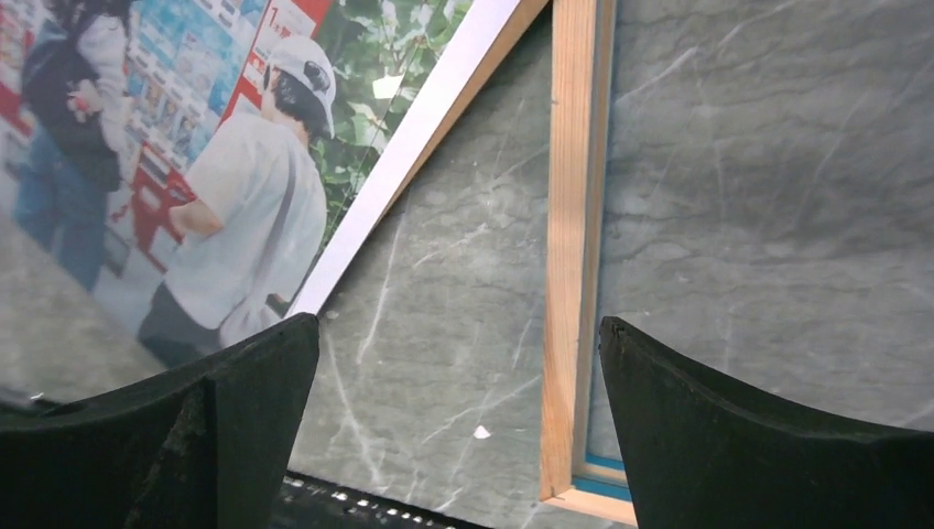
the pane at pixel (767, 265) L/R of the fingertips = Right
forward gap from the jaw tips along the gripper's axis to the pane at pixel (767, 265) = 37mm
